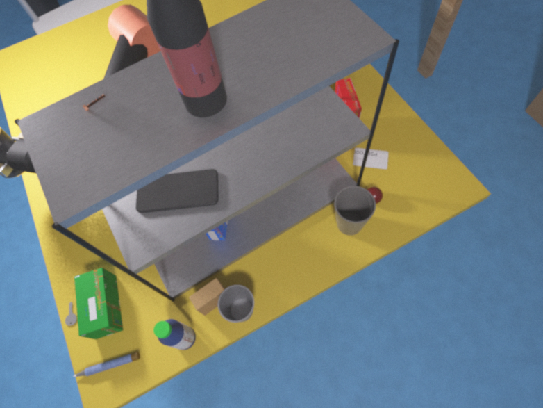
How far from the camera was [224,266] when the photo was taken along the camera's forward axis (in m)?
0.876

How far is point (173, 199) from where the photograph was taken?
699 mm

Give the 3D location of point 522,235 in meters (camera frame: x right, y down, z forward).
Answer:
(1.060, 0.132, 1.597)

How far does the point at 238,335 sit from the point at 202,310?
9.7 centimetres

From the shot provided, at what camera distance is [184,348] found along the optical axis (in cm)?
79.7

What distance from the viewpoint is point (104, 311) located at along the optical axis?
795 mm

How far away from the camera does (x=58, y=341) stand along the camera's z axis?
156.2 centimetres

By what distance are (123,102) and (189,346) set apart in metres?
0.524

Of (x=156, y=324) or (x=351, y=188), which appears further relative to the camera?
(x=351, y=188)

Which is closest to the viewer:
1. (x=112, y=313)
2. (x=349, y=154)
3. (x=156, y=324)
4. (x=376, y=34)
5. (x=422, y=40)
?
(x=376, y=34)

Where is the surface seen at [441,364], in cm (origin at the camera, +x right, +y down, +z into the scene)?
(63.4, 59.9, 141.3)

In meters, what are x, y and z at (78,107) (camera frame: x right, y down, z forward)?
(-0.274, -0.137, 0.535)

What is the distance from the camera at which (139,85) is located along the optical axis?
54.4cm

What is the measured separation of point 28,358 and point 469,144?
2164mm

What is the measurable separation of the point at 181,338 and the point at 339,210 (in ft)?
1.463

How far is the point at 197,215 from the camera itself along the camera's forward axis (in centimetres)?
69.1

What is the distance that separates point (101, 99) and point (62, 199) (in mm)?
159

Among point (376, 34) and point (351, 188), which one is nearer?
point (376, 34)

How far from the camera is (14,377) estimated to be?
151.5cm

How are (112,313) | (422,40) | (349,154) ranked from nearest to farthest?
1. (112,313)
2. (349,154)
3. (422,40)

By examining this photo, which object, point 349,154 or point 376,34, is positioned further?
point 349,154

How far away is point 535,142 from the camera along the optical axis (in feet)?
5.839

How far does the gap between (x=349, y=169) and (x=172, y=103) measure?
0.566 meters
